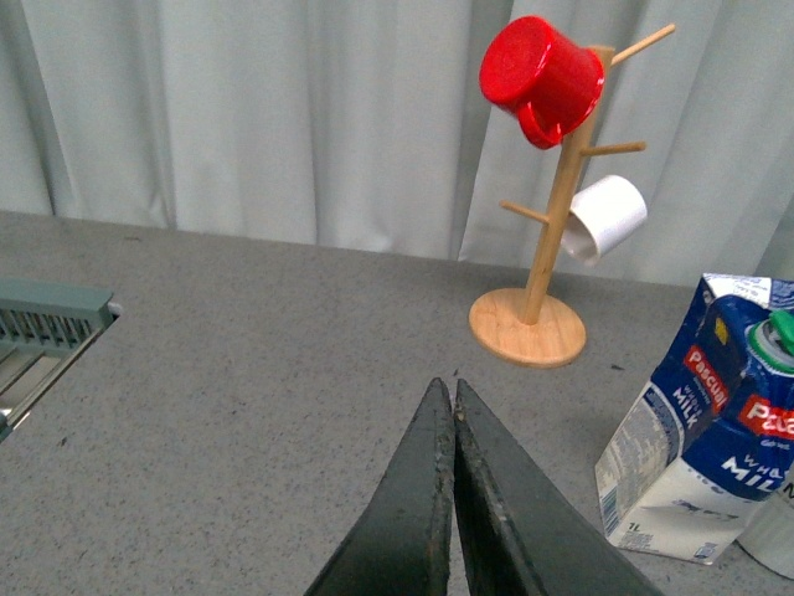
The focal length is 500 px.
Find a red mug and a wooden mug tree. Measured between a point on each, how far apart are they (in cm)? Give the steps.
Red mug: pixel (542, 73), depth ≈ 34.9 cm
Wooden mug tree: pixel (537, 298), depth ≈ 53.5 cm
Gap across the image ≈ 16.4 cm
Depth gap = 53.5 - 34.9 = 18.6 cm
Total distance = √(gap across the image² + depth gap²) = √(16.4² + 18.6²) = 24.8 cm
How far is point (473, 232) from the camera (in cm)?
65.0
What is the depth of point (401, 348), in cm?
52.9
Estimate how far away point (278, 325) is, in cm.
54.7
